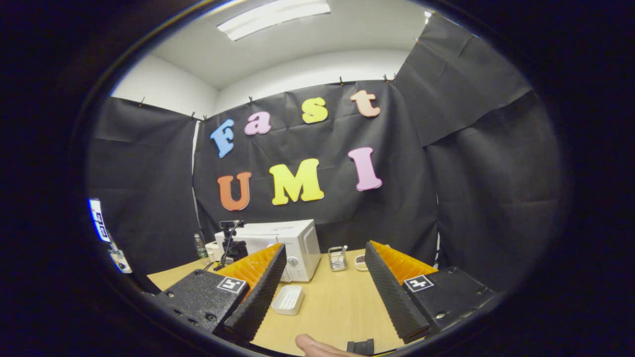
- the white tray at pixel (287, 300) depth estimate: 0.360 m
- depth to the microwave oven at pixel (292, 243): 0.537 m
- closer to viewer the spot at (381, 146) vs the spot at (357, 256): the spot at (357, 256)
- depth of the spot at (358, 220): 0.939 m
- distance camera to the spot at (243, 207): 1.034 m
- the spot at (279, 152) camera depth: 1.075 m
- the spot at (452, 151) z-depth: 0.606 m
